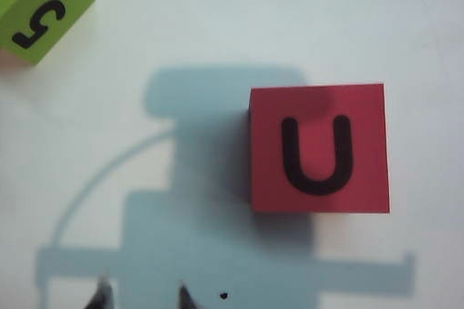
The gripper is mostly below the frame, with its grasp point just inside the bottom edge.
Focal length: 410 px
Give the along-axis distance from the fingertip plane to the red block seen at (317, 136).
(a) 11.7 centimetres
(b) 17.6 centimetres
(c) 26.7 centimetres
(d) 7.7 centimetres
(d)
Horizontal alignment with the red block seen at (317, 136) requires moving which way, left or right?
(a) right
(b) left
(a)
